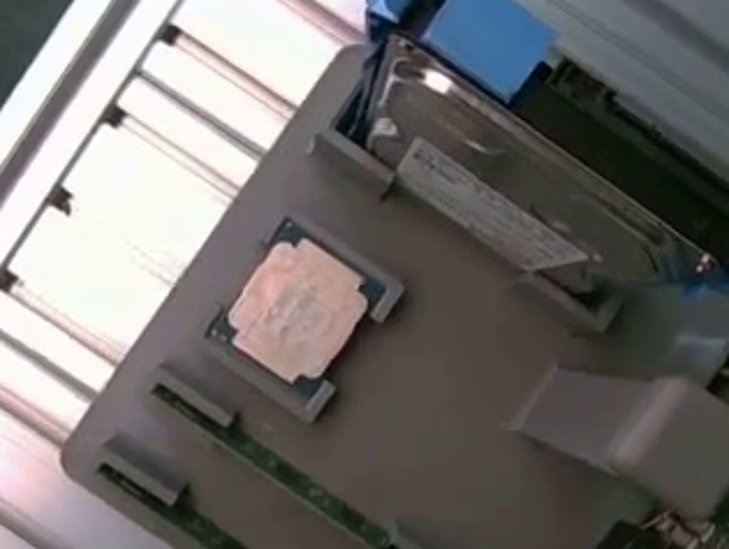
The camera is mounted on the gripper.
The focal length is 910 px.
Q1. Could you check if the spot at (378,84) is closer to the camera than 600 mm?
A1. Yes

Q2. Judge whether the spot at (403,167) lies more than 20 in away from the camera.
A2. No

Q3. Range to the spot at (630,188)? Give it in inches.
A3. 8.7

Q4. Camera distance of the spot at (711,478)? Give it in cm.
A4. 22.9

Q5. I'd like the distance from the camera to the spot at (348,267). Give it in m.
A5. 0.351

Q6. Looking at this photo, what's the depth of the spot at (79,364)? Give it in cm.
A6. 36.3

